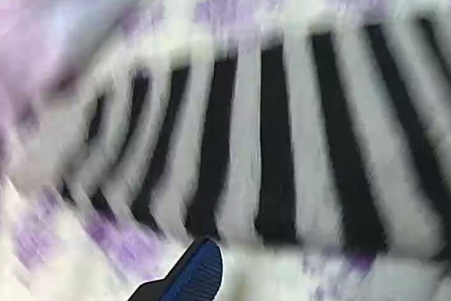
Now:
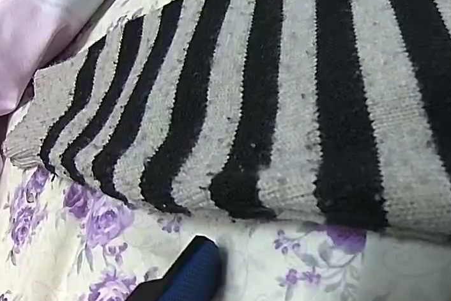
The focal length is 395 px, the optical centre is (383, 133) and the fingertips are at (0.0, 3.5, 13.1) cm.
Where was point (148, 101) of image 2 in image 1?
[174, 149]
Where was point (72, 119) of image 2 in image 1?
[90, 157]
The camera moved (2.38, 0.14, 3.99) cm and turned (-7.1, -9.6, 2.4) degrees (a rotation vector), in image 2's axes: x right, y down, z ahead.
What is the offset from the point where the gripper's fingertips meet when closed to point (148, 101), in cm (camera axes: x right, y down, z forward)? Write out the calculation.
Same point in image 1: (174, 149)
Lens distortion: too large to triangulate
Depth: about 13.3 cm
Right of the camera: about -9.1 cm
Down from the camera: about -1.3 cm
Offset = (right, down, depth) - fingertips = (-9.1, -1.3, 13.3) - (0.0, 3.5, 13.1) = (-9.1, -4.8, 0.2) cm
Between the fingers? no
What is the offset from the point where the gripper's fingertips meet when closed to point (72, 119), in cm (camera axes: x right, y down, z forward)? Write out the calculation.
Same point in image 1: (90, 157)
Lens distortion: too large to triangulate
Depth: about 14.0 cm
Right of the camera: about -14.3 cm
Down from the camera: about -0.6 cm
Offset = (right, down, depth) - fingertips = (-14.3, -0.6, 14.0) - (0.0, 3.5, 13.1) = (-14.3, -4.1, 0.9) cm
Between the fingers? no
